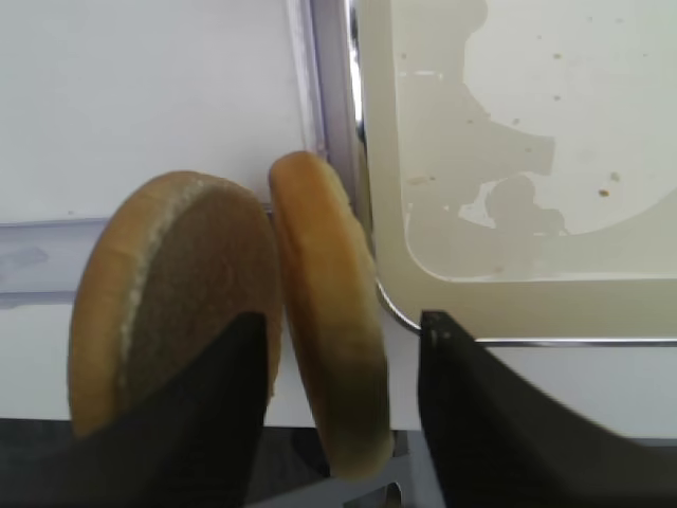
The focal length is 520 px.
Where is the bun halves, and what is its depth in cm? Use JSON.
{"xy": [328, 318], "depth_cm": 10.7}
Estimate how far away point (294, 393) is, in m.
0.220
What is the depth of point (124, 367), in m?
0.108
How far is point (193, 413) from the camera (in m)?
0.075
